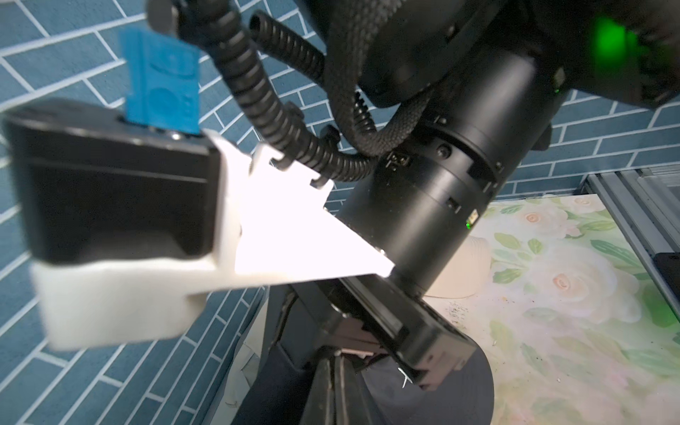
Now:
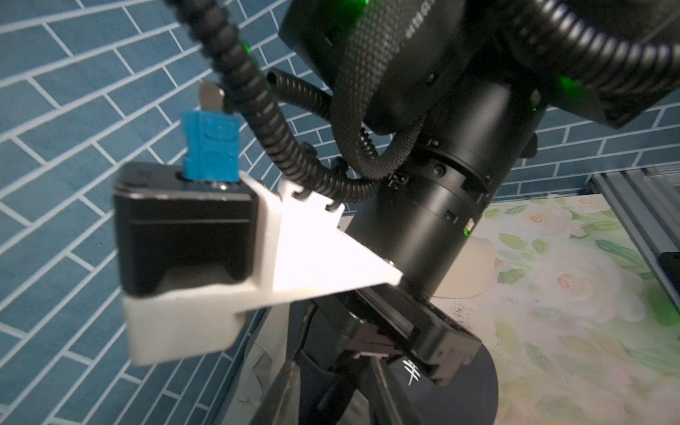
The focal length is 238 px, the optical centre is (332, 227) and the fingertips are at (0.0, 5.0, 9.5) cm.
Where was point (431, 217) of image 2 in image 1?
[431, 204]
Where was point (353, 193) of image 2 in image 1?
[344, 169]
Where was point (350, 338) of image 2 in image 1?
[330, 333]
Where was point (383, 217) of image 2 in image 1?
[378, 201]
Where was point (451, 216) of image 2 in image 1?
[454, 204]
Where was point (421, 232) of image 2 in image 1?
[419, 220]
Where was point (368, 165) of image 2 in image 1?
[364, 138]
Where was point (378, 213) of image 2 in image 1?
[372, 196]
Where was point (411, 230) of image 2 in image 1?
[408, 217]
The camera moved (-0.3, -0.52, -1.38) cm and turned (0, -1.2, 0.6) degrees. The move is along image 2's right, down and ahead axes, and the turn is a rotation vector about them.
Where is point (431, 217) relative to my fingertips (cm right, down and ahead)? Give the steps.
In image 1: (431, 204)
Lens distortion: small
Corrected for the turn = (431, 204) rotated by (0, 1.2, -0.6) degrees = (437, 203)
Disparity in y = 203 - 217 = -14 px
Pixels from centre = 203 - 227 = -24 px
Depth = (focal length * move down - pixels from centre * move ahead) / disparity = (238 * (-0.52) - (-24) * (-1.38)) / (-14) = (-123.76 - 33.12) / (-14) = -156.88 / (-14) = 11.2 cm
Right of the camera = (x - centre x) * depth / focal length = (431 - 332) * 11.2 / 238 = 4.7 cm
Down from the camera = (y - centre y) * depth / focal length = (217 - 227) * 11.2 / 238 = -0.5 cm
From the fingertips = (right, down, depth) - fingertips = (4.7, -0.5, 11.2) - (0.0, 5.0, 9.5) = (4.7, -5.5, 1.7) cm
Is that point where the fingertips would close? no
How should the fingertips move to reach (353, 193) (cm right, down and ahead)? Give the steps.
In image 1: (344, 169)
Lens distortion: small
Corrected for the turn = (344, 169) rotated by (0, 1.2, -0.6) degrees = (348, 169)
Disparity in y = 169 - 193 = -24 px
Pixels from centre = 169 - 227 = -58 px
Depth = (focal length * move down - pixels from centre * move ahead) / disparity = (238 * (-0.52) - (-58) * (-1.38)) / (-24) = (-123.76 - 80.04) / (-24) = -203.8 / (-24) = 8.5 cm
Right of the camera = (x - centre x) * depth / focal length = (353 - 332) * 8.5 / 238 = 0.8 cm
Down from the camera = (y - centre y) * depth / focal length = (193 - 227) * 8.5 / 238 = -1.2 cm
From the fingertips = (right, down, depth) - fingertips = (0.8, -1.2, 8.5) - (0.0, 5.0, 9.5) = (0.8, -6.2, -1.0) cm
Is that point where the fingertips would close? no
